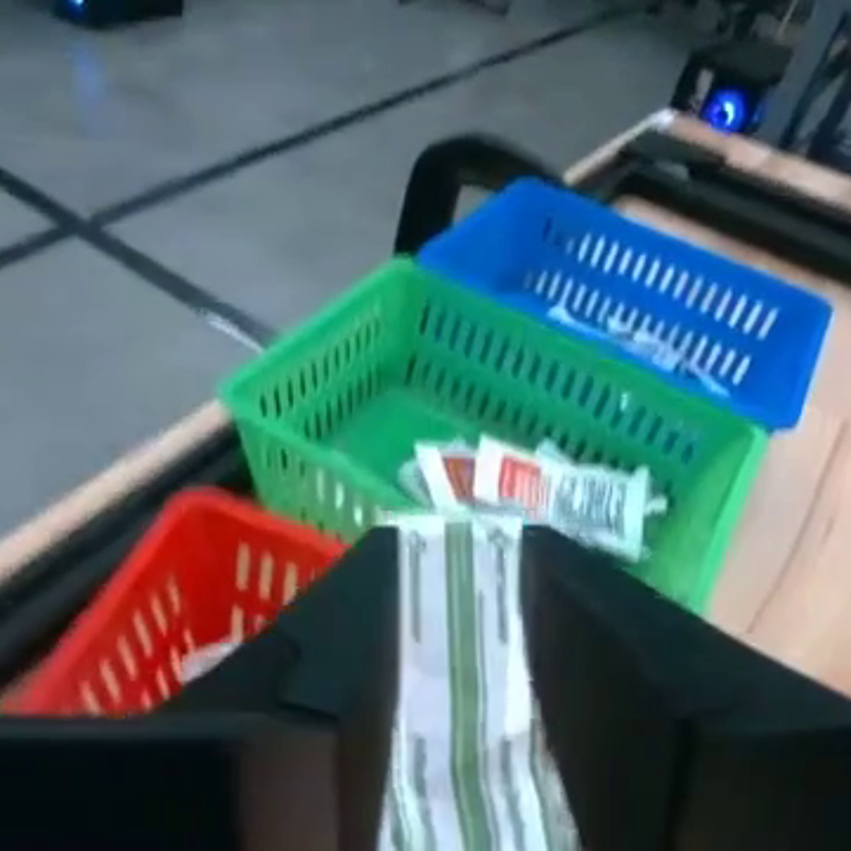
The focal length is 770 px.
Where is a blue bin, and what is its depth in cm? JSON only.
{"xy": [570, 263], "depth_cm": 38.0}
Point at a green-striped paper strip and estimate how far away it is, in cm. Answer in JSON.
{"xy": [476, 790], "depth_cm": 17.8}
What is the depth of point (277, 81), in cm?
284.8
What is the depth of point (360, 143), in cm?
254.0
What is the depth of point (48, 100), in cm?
247.0
